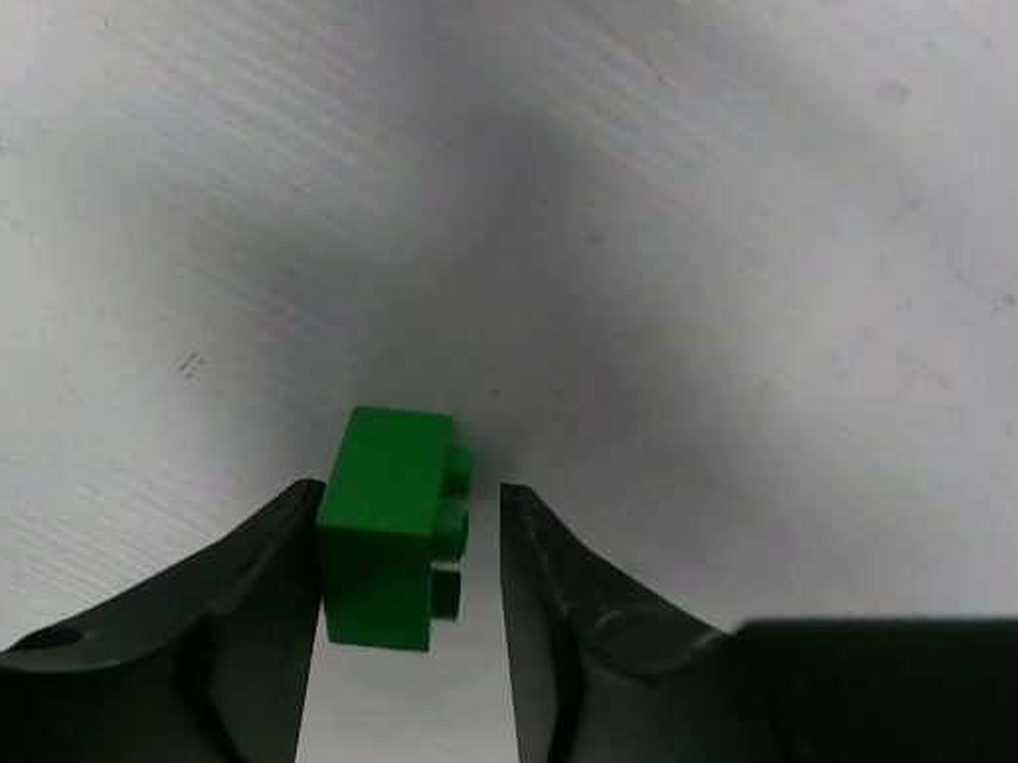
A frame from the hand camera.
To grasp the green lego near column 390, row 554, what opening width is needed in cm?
2.5 centimeters.
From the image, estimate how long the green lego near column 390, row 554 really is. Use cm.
4.3 centimeters.
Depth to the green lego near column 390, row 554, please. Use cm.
12.7 centimeters.
